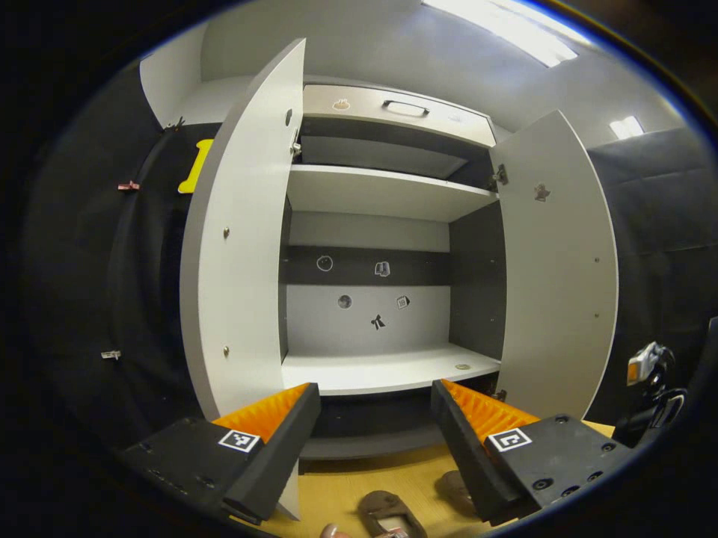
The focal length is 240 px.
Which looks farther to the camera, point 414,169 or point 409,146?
point 414,169

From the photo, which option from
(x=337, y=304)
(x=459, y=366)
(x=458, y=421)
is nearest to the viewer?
(x=458, y=421)

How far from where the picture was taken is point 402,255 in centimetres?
69.3

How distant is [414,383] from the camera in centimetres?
39.4

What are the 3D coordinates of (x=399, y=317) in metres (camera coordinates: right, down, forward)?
(0.118, 0.163, 0.678)

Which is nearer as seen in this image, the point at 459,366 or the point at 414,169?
the point at 459,366

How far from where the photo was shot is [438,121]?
0.474 meters

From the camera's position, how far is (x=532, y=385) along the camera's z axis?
32.1 centimetres

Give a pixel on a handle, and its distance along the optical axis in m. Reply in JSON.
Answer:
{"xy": [409, 104], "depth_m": 0.463}

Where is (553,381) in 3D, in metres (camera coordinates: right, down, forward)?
(0.346, 0.230, 0.274)

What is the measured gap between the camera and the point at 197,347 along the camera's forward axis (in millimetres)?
116

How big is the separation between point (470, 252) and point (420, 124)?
0.414 metres

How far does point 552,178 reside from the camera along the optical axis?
0.314 meters

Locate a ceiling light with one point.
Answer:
[502, 30]

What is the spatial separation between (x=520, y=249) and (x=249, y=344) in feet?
1.683

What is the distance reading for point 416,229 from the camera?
2.329ft

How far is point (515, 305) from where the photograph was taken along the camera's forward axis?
42.1 cm

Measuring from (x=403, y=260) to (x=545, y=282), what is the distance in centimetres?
41.1

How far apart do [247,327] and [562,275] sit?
47.7cm
